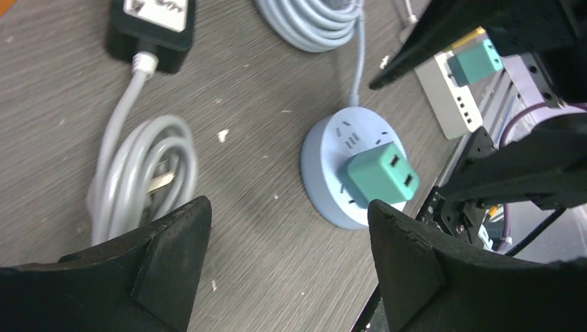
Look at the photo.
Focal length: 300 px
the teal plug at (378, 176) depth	21 cm
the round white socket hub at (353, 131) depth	26 cm
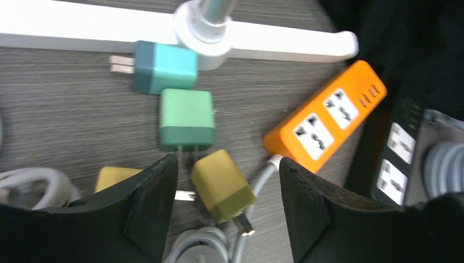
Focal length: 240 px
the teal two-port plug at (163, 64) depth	17 cm
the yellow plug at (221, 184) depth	16 cm
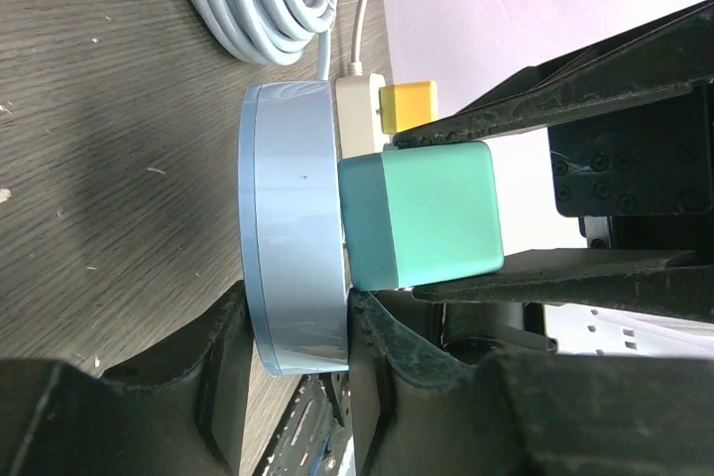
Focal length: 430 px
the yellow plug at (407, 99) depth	36 cm
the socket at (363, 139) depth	36 cm
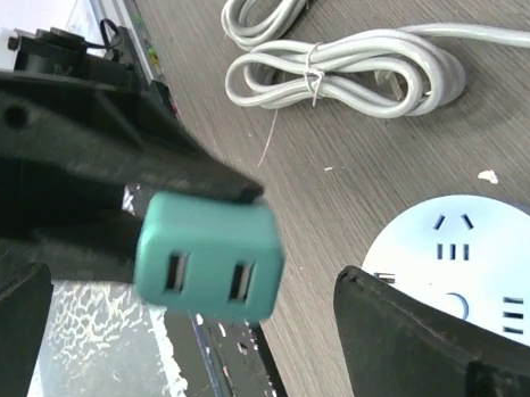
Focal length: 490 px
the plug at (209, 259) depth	13 cm
